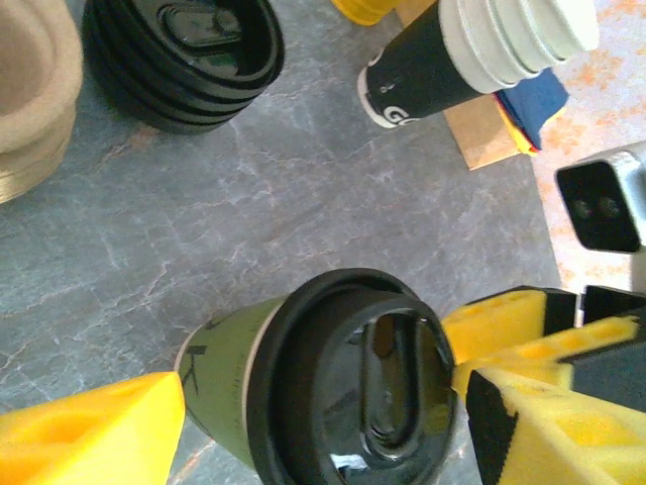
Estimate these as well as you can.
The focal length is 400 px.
Q: lateral offset of the takeout coffee at pixel (333, 384) from the end effector's fingertips. Report lengths in centimeters.
Answer: 0.3cm right
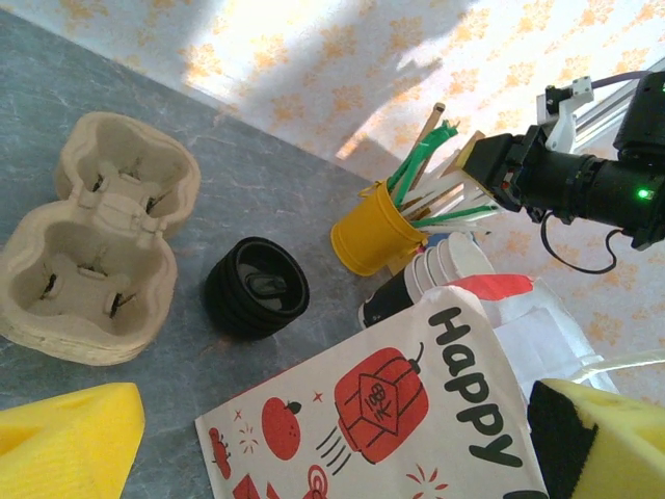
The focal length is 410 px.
Q: lateral offset of the cardboard cup carrier from the end effector's fingertips. Report lengths in centimeters.
Answer: 18.3cm left
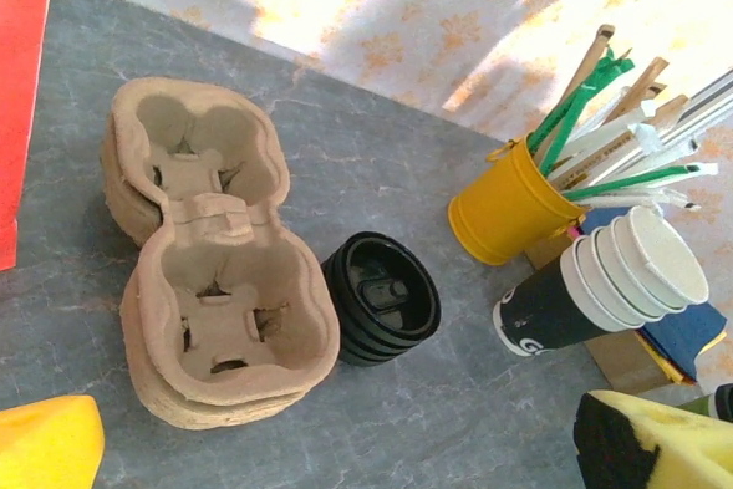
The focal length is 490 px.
Q: lateral offset of the carriers at pixel (215, 274) from the end effector's fingertips. Report lengths in centimeters.
Answer: 7.1cm left
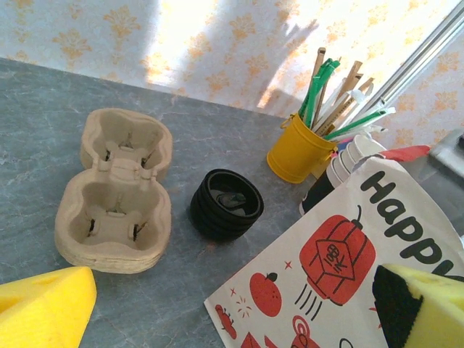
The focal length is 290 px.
Q: lateral offset of the white paper bag at pixel (319, 293) from the end effector's fingertips. Report lengths in centimeters.
Answer: 6.3cm right
